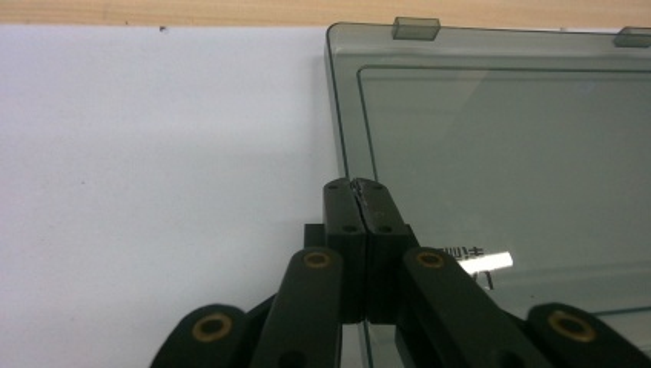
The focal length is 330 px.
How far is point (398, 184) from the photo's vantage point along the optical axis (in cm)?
13.9

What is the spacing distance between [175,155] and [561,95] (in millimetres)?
193

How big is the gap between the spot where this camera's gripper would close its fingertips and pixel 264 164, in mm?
43

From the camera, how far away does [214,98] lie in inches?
5.54

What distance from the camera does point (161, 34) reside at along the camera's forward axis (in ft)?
0.482

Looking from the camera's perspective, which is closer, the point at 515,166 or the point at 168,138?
the point at 168,138

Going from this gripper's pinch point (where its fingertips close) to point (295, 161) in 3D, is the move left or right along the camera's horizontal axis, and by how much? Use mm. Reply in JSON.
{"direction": "left", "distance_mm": 22}

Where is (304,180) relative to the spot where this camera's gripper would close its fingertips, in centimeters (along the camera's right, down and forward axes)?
(-1.8, -0.9, 2.2)

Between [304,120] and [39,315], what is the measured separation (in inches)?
4.63

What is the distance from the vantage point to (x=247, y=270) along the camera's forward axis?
123mm

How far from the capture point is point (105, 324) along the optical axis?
113mm

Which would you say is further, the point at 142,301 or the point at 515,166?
the point at 515,166

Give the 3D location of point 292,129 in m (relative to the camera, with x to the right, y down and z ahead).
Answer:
(-0.014, -0.023, 0.141)

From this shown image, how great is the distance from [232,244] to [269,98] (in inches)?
2.49

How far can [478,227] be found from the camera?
0.451 feet

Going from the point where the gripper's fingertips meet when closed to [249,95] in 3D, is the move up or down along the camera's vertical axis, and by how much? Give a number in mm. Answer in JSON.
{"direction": "up", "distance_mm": 45}

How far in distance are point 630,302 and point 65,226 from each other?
22.4cm

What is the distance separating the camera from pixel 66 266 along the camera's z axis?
117 mm

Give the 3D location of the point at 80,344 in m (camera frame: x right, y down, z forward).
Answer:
(-0.082, 0.054, 0.111)

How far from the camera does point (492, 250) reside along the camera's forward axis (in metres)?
0.135

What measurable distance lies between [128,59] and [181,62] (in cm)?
2.2

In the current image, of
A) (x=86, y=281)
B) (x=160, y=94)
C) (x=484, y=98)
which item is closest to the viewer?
(x=86, y=281)

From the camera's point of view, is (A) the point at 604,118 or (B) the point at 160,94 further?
(A) the point at 604,118

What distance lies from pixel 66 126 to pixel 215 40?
70 millimetres

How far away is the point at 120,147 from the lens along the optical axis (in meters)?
0.131

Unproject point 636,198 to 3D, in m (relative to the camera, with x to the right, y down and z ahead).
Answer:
(0.151, 0.007, 0.160)

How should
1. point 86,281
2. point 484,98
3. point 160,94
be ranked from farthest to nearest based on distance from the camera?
point 484,98
point 160,94
point 86,281
